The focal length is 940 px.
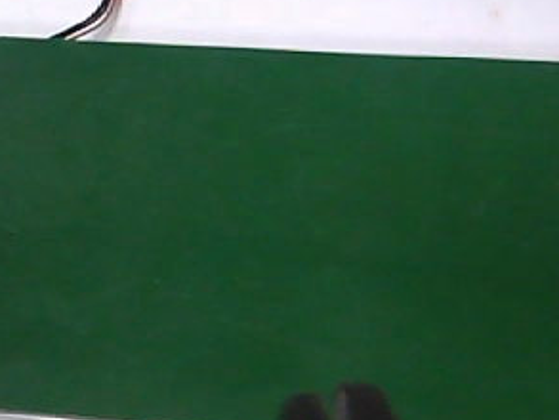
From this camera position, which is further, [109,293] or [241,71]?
[241,71]

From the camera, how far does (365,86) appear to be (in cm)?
33.6

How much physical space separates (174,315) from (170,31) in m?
0.20

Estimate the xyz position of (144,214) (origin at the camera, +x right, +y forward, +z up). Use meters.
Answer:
(-0.045, 0.318, -0.002)

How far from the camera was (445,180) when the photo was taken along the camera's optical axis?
312 mm

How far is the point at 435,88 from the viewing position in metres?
0.33

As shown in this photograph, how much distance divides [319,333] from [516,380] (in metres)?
0.06

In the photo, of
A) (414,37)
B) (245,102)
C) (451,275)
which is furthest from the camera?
(414,37)

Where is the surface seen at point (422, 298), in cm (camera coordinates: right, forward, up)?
(4.4, 29.0, -2.8)

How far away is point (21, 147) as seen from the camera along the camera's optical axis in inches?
13.32

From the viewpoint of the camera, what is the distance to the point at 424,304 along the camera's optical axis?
28.9 cm

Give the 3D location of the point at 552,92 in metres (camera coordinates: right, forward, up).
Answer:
(0.095, 0.325, 0.041)

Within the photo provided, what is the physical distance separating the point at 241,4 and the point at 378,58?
14.4cm

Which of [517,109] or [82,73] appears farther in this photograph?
[82,73]

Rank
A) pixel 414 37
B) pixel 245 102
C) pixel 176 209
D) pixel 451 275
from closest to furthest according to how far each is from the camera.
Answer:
pixel 451 275 < pixel 176 209 < pixel 245 102 < pixel 414 37

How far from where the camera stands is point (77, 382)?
0.946 ft

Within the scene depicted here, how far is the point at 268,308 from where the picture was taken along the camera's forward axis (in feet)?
0.96

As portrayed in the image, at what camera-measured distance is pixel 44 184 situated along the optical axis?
1.080 feet

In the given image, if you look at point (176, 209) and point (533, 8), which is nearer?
point (176, 209)

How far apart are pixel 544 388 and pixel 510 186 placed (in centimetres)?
7.0

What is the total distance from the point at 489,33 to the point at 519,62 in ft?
0.36

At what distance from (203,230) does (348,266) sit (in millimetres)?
50

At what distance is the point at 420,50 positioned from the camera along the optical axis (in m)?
0.44
